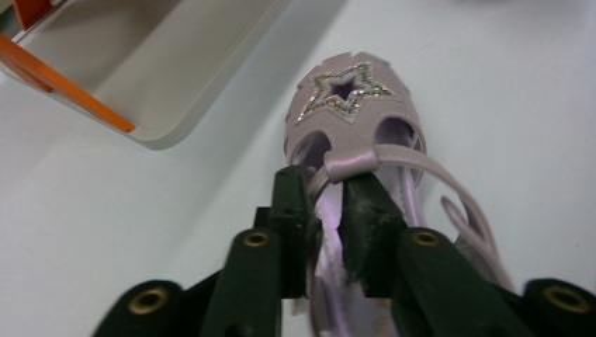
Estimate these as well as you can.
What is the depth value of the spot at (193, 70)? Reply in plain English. Close to 22.9 cm.
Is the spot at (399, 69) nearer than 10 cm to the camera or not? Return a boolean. False
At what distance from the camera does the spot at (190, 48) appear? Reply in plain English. The depth is 24.3 cm.
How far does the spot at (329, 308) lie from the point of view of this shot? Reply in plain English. The depth is 9.7 cm.
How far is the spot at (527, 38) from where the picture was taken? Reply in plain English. 18.8 cm from the camera.
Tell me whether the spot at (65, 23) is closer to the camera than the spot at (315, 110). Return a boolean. False
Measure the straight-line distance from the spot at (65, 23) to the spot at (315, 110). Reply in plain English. The distance is about 32.8 cm.
